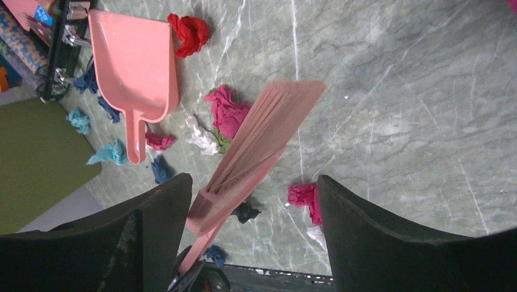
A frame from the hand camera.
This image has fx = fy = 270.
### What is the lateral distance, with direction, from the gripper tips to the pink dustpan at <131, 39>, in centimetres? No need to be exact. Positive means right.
-17

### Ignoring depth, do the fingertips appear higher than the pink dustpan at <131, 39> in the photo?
no

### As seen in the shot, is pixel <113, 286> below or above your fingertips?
below

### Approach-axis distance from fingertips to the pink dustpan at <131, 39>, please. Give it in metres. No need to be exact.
0.24

